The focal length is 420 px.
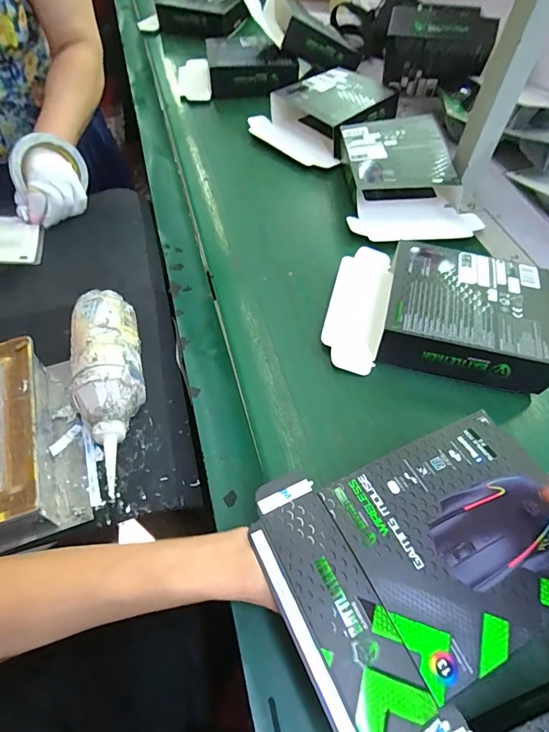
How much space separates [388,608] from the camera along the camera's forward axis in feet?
0.973

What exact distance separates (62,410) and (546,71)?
0.955 m

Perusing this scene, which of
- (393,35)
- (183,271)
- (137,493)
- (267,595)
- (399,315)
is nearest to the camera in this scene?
(267,595)

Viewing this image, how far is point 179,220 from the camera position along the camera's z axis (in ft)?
2.106

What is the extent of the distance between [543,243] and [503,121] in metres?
0.182

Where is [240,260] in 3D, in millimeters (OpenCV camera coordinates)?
(-49, -150, 593)

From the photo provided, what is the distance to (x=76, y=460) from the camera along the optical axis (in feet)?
1.420

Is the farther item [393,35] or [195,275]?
[393,35]

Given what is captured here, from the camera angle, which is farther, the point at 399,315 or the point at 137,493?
the point at 399,315

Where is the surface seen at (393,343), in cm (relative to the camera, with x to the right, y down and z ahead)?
(13.2, -2.5, 46.2)

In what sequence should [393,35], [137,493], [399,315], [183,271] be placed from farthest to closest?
1. [393,35]
2. [183,271]
3. [399,315]
4. [137,493]

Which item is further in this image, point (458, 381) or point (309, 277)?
point (309, 277)

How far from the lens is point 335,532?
0.327m

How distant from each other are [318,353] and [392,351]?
0.275 ft

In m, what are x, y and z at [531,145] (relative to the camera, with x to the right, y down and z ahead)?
(0.400, -0.344, 0.652)

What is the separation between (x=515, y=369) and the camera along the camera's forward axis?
1.441ft

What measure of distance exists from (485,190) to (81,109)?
25.90 inches

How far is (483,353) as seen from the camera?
439mm

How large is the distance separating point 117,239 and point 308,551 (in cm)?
52.6

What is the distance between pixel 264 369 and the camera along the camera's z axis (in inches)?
19.07

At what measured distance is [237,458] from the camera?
418 millimetres

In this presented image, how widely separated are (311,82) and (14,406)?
765mm

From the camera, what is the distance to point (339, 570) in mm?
312
